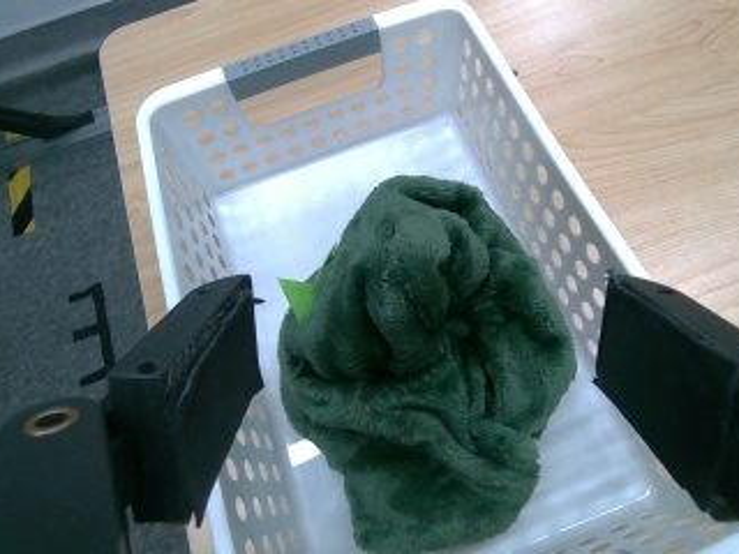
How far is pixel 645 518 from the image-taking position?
0.199m

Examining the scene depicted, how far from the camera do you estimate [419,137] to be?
12.03 inches

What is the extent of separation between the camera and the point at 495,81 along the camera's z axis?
0.235 metres

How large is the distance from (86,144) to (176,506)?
50.76 inches

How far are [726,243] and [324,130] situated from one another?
0.227m

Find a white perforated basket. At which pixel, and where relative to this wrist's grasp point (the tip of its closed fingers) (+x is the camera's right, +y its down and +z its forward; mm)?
[181,162], offset (-111, -68, 153)

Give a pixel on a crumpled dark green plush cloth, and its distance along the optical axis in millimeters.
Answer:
[430,356], 173 millimeters

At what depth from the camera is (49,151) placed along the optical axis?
1156 millimetres

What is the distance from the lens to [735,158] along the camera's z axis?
0.916 feet

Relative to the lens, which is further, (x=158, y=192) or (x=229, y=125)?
(x=229, y=125)

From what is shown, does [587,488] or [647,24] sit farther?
[647,24]

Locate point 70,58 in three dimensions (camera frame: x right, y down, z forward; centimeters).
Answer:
(-75.9, -55.4, 127.5)

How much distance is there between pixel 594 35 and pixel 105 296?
0.960 m

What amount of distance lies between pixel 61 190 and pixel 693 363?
1.277 meters

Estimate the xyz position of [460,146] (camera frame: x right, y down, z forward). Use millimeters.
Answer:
(55, -78, 299)

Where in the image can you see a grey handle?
[305,58]

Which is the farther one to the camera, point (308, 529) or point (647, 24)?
point (647, 24)

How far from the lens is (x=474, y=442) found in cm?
18.2

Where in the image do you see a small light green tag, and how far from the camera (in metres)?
(296, 296), 0.195 metres

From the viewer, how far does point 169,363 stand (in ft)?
0.225

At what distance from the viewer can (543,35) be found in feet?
1.091
